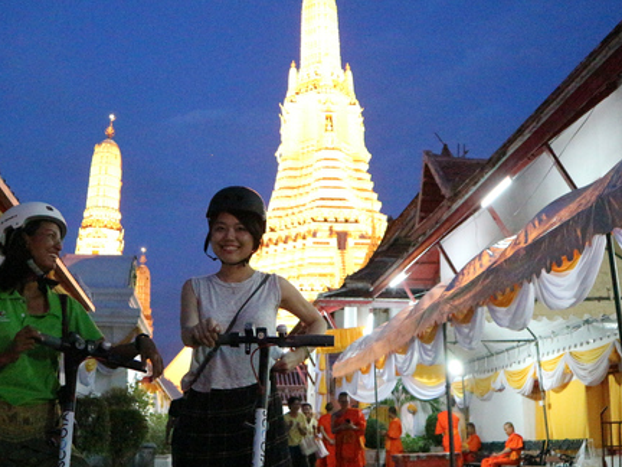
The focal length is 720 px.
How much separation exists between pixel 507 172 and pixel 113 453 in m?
8.23

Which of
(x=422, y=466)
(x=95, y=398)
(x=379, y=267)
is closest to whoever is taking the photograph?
(x=95, y=398)

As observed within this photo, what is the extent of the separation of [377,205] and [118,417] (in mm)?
53027

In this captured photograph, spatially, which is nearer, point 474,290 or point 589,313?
point 474,290

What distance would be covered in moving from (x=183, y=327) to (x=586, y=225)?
451 centimetres

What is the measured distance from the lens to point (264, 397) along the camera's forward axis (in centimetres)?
273

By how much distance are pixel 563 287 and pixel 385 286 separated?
45.5ft

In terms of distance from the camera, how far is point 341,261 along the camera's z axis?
55573 mm

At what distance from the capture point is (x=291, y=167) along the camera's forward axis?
64.9 metres

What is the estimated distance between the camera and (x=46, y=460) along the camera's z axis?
2.83m

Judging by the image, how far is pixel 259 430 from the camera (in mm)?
2715

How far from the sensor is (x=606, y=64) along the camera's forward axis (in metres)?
9.67

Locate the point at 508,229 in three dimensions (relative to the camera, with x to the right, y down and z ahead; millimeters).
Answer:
(3668, -80, 13879)

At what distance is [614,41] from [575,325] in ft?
25.7

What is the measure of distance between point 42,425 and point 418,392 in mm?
18263

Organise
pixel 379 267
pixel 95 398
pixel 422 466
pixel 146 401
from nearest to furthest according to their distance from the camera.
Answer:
1. pixel 95 398
2. pixel 146 401
3. pixel 422 466
4. pixel 379 267

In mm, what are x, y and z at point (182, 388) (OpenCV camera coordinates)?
(-540, 644, 2999)

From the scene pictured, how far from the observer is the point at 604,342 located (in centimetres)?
1471

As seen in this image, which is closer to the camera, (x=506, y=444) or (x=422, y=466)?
(x=422, y=466)

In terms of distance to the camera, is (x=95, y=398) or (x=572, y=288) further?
(x=95, y=398)

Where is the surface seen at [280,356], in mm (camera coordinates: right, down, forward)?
(-133, 509, 3020)

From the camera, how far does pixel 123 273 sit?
55.2ft

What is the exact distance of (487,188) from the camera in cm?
1396
